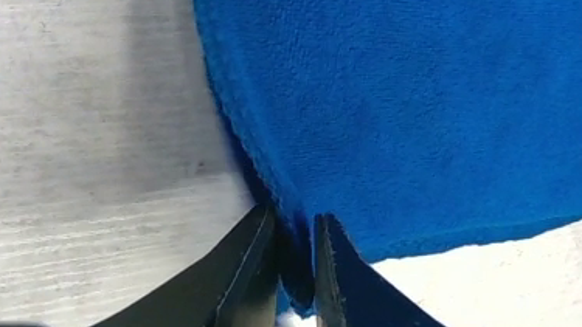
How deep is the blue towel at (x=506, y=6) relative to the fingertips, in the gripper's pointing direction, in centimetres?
5.8
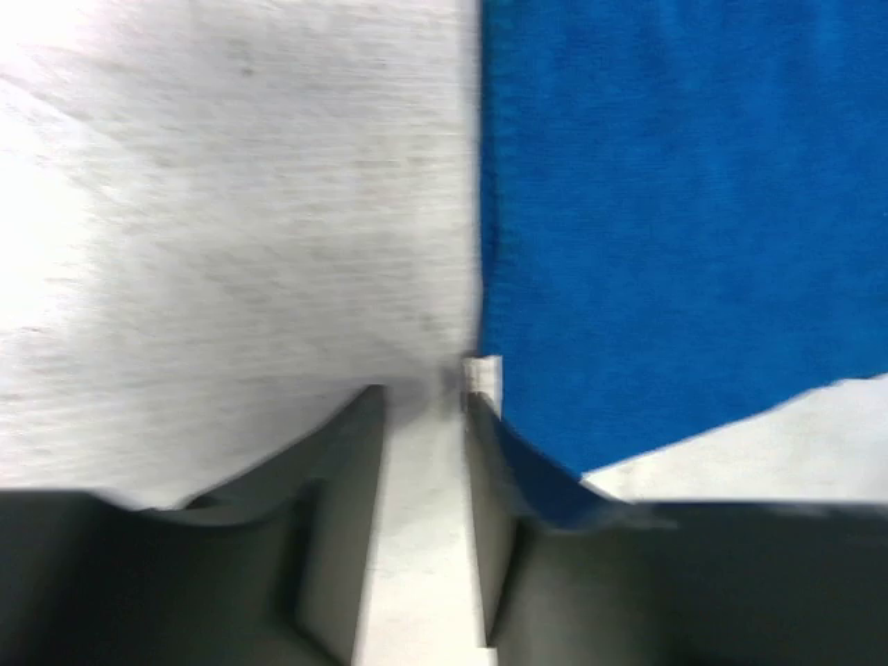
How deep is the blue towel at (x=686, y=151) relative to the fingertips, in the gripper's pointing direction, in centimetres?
5.7
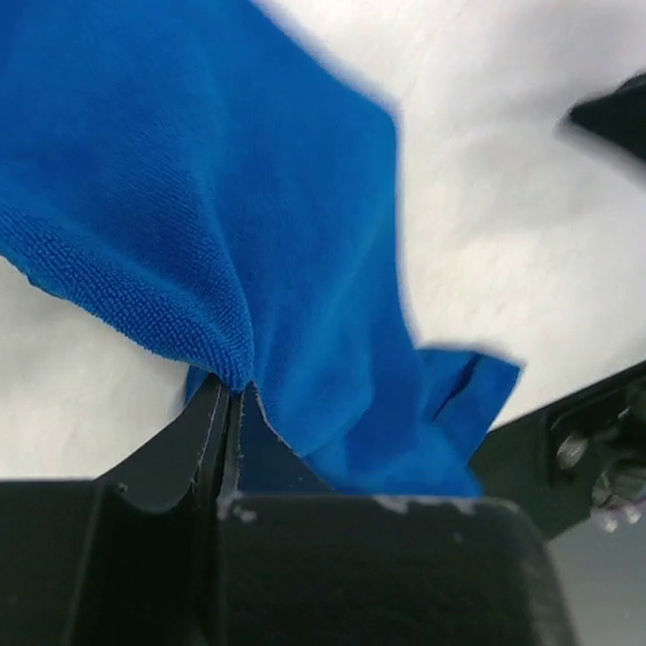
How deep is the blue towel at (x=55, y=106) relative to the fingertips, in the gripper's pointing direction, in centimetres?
14.2
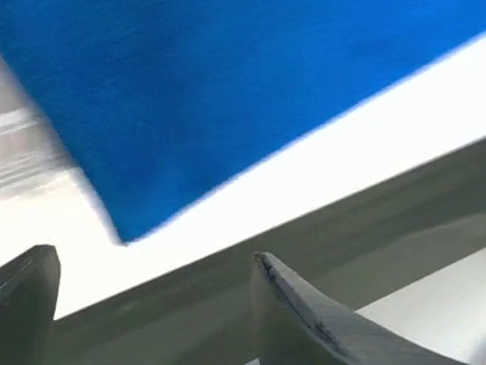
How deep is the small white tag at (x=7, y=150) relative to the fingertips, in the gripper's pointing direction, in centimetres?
2.6
